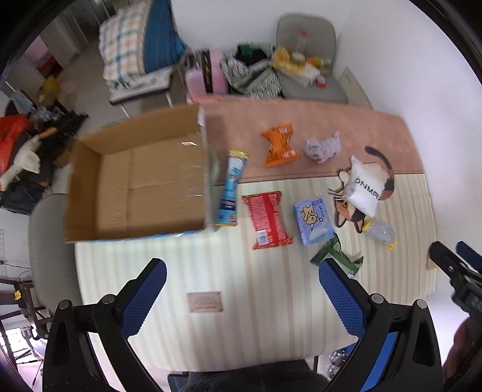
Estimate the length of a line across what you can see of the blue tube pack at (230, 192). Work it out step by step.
Physical size ≈ 16.8 cm
Edges: (225, 225), (239, 150)
Apparent size = √((239 - 225)² + (225 - 150)²) = 76 px
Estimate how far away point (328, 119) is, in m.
0.45
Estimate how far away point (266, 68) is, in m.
0.85
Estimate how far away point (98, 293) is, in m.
0.33
